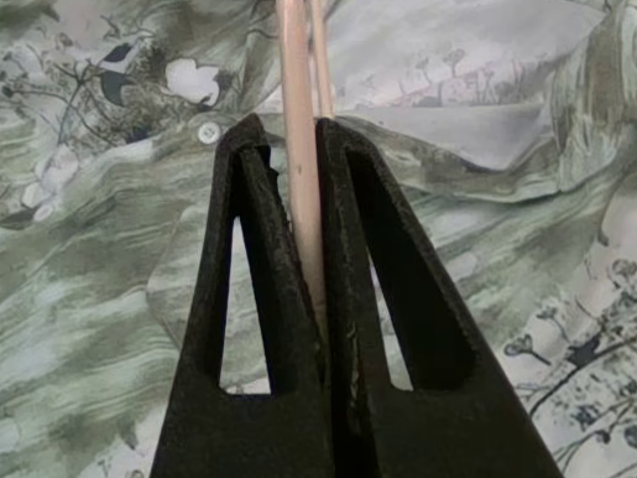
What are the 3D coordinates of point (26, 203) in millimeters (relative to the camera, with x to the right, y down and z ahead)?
(-163, -20, 434)

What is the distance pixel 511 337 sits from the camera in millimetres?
317

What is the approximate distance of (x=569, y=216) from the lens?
0.328 metres

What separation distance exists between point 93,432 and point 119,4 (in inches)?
10.84

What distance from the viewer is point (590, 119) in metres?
0.333

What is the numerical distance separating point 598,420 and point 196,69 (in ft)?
0.934

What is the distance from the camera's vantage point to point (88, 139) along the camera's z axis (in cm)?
43.7

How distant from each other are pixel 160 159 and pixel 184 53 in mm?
84

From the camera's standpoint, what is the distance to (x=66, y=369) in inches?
13.95

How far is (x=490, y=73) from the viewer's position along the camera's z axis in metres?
0.393

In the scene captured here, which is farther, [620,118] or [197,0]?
[197,0]

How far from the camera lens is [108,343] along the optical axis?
0.357m

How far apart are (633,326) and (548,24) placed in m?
0.169

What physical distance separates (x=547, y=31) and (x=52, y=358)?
0.924 ft

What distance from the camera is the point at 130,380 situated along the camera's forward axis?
0.344 m

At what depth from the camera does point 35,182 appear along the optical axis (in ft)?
1.446

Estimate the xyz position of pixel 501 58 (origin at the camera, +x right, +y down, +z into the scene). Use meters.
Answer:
(0.089, -0.088, 0.395)

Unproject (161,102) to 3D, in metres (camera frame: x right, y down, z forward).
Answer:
(-0.089, -0.077, 0.439)

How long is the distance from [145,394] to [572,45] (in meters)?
0.250
